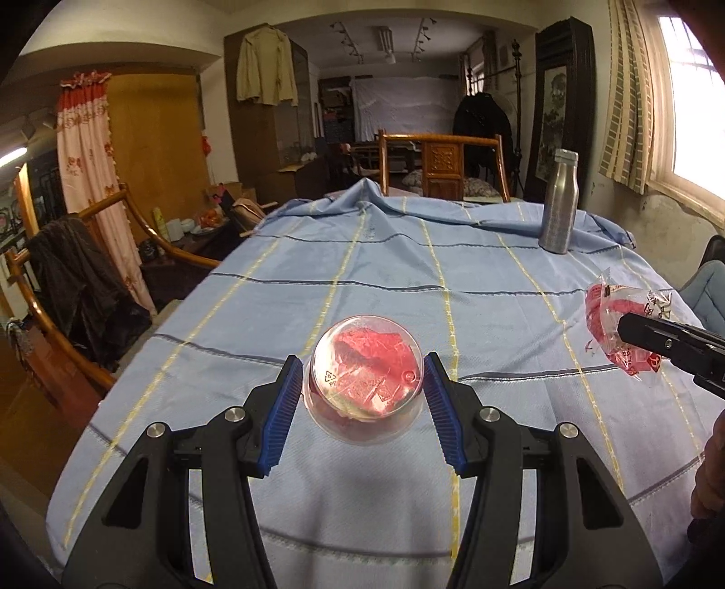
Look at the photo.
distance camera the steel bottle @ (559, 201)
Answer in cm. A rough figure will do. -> 42
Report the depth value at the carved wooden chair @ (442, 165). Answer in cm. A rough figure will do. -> 109
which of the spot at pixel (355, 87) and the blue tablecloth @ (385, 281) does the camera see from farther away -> spot at pixel (355, 87)
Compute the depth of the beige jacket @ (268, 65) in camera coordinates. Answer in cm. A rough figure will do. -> 156
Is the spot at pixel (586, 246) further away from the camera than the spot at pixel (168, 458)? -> Yes
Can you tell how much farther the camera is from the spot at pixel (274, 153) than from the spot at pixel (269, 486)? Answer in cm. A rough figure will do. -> 188
